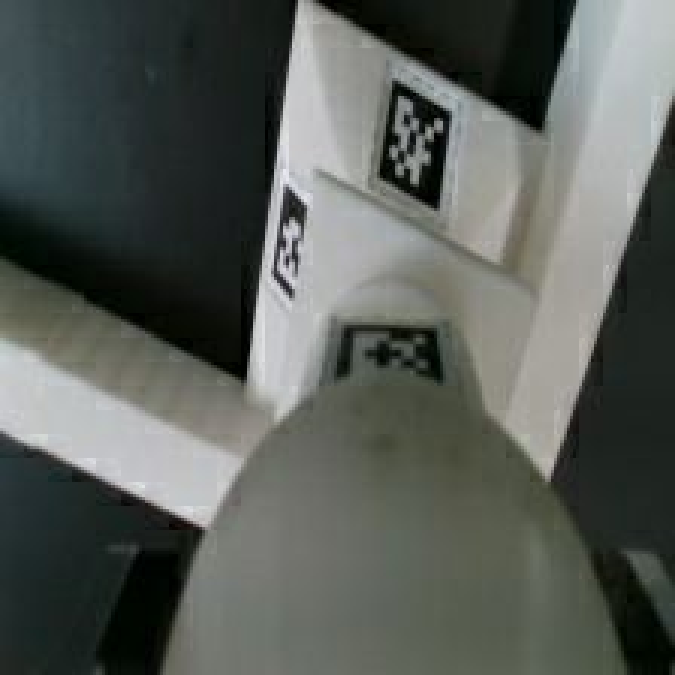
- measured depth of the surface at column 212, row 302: 7 in
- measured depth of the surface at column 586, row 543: 8 in
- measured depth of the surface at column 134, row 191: 7 in
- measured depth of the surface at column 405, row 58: 6 in
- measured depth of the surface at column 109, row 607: 3 in
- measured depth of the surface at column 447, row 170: 6 in
